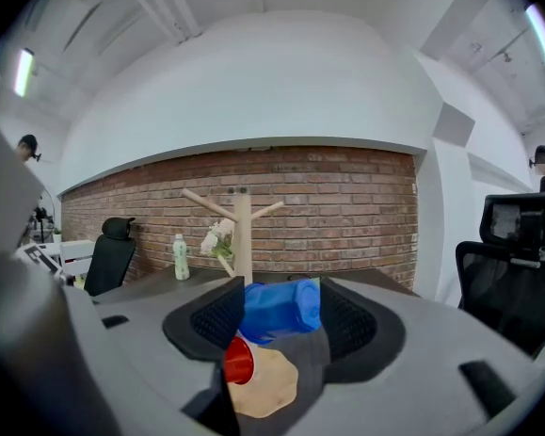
In this picture, how far from the camera is the surface at (372,266)?
A: 0.683 m B: 0.163 m C: 0.424 m D: 0.263 m
Answer:
A
Is the camera more than 0.3 m away from the surface at (226,236)?
A: Yes B: No
Answer:
A
Which is the more distant of the surface at (299,313) and the surface at (264,227)?
A: the surface at (299,313) B: the surface at (264,227)
Answer:
B
Can you measure the surface at (264,227) to the surface at (372,266)?
A: 0.652 m B: 0.136 m C: 1.425 m D: 0.298 m
Answer:
A
